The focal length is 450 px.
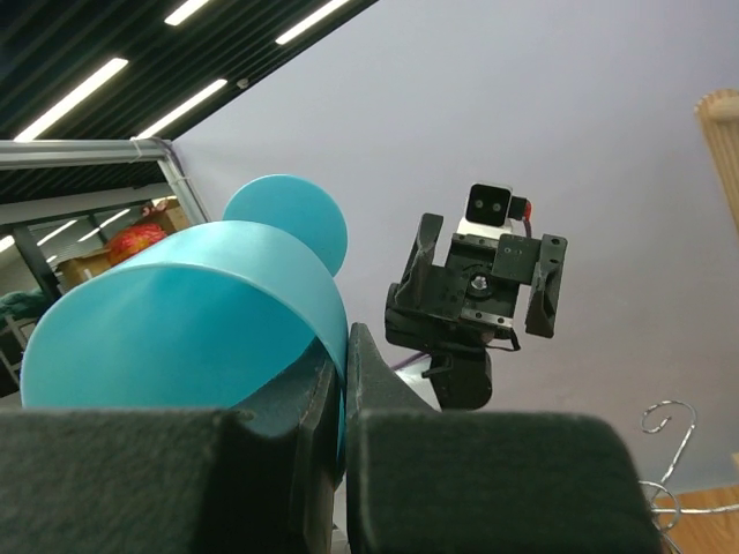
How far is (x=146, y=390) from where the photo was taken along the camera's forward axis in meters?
0.16

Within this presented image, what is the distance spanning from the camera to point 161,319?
0.17 meters

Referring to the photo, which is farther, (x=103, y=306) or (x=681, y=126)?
(x=681, y=126)

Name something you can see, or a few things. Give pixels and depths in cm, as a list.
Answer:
- bowl wall (185, 312): 17.4 cm

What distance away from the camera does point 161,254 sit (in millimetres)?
116

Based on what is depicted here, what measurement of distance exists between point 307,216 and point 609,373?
2.390 feet

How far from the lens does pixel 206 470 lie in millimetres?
32

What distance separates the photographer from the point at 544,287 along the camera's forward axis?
345mm

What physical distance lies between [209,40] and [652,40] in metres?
3.03

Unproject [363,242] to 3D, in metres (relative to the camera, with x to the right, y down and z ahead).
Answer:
(-0.006, -0.058, 0.844)

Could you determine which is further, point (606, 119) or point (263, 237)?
point (606, 119)

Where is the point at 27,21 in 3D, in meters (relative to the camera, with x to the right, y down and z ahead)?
(-1.565, -1.166, 2.057)

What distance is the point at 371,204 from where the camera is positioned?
2.689 feet

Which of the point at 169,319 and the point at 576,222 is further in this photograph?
the point at 576,222

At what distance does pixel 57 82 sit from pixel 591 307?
10.162ft

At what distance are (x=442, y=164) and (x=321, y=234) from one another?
55.7cm

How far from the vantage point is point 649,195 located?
2.251 feet

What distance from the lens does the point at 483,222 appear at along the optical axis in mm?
466
